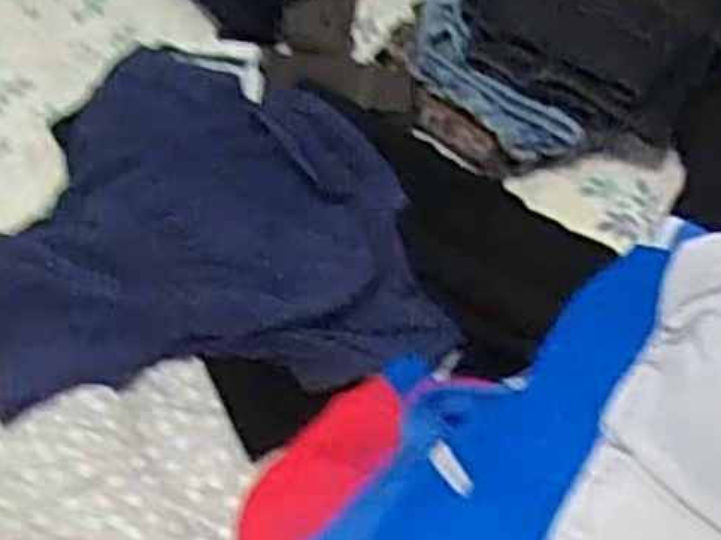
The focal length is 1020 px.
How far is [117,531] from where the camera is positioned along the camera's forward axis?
719 millimetres

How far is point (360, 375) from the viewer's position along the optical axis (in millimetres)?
761

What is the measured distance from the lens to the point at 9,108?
962 millimetres

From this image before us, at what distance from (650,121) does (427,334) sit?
10.68 inches

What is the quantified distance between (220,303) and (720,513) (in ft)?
1.27

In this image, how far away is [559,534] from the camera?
60.4 centimetres

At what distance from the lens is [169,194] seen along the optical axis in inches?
33.20

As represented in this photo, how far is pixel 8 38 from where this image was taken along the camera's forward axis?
100.9cm

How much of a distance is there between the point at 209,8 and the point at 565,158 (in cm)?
36.7

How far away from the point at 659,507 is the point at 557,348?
0.11 meters

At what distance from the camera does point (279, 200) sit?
0.83 meters

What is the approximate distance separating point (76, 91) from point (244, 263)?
29.6cm

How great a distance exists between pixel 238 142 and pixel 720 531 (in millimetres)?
475

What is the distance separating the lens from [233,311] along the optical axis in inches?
31.16

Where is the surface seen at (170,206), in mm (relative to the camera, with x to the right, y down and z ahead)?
(-158, -53, 838)

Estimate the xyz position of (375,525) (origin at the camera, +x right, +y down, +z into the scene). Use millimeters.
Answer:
(8, 143, 598)

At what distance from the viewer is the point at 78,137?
2.960 ft

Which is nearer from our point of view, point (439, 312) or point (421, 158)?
point (439, 312)

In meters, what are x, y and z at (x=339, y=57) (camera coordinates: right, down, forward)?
(-0.019, -0.198, 0.927)
